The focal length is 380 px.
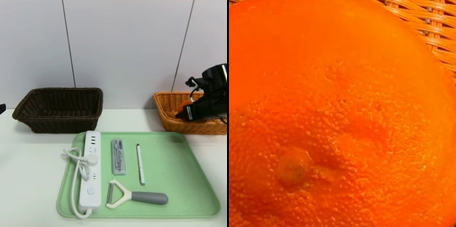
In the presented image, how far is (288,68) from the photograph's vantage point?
7.0cm

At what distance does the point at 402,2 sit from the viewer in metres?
0.183

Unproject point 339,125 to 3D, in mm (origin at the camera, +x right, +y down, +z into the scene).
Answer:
(-1, 2, 71)

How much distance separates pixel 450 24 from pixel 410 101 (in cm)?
12.3

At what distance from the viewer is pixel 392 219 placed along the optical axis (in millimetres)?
73

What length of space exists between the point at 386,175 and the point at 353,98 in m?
0.016

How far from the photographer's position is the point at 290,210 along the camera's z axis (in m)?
0.070

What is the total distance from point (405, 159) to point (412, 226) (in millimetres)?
13

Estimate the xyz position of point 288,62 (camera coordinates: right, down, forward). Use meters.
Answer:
(-0.010, -0.010, 0.071)

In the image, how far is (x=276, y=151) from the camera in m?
0.069

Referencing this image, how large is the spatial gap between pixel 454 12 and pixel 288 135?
0.468 ft

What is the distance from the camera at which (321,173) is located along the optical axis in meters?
0.070

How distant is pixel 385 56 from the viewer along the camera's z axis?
0.078m

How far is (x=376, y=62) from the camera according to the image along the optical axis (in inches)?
2.99

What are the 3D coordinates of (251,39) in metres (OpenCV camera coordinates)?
(-0.018, -0.015, 0.074)

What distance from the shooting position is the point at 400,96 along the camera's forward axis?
76mm

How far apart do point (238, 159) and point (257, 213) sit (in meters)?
0.011
